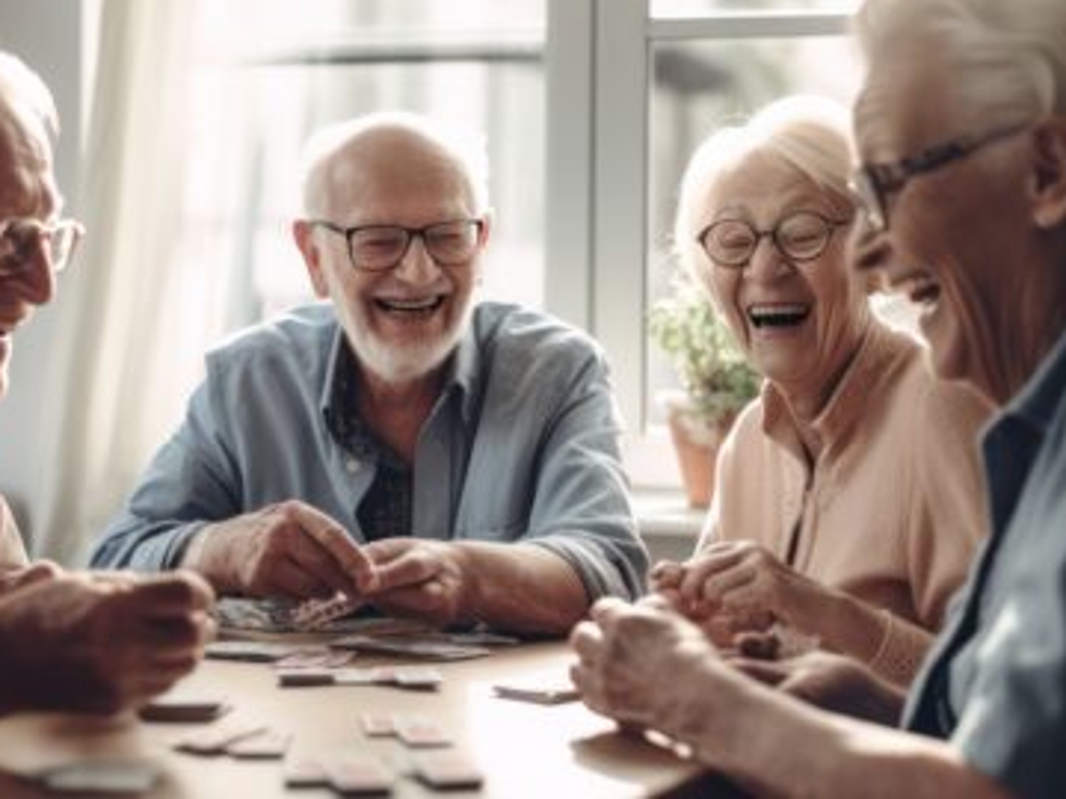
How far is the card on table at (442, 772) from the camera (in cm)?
165.7
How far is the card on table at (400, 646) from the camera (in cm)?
229.5
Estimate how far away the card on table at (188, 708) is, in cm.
187.0
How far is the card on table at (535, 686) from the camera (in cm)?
207.0
